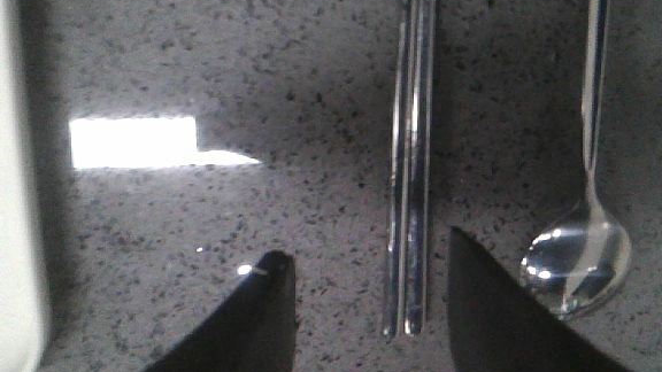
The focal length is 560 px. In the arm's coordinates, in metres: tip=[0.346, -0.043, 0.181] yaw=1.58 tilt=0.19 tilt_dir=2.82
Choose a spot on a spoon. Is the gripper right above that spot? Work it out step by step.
Spoon: pixel (576, 263)
Spot straight below the gripper: (363, 198)
Gap right in the picture: about 0.070 m
Gap up in the picture: about -0.025 m
Picture right, in the arm's axes = (cos(yaw), sin(yaw)) = (cos(1.58), sin(1.58)) = (-0.009, 1.000)
Picture up, in the arm's axes = (-sin(yaw), cos(yaw)) = (-1.000, -0.009)
Move = gap right * picture right + gap up * picture up = 0.070 * (-0.009, 1.000) + (-0.025) * (-1.000, -0.009) = (0.024, 0.070) m
Target = tip + move = (0.346, -0.043) + (0.024, 0.070) = (0.370, 0.027) m
Length of the move = sqrt(0.024^2 + 0.070^2) = 0.074 m
Lined up (within 0.02 m)? 0.074 >= 0.02, so no
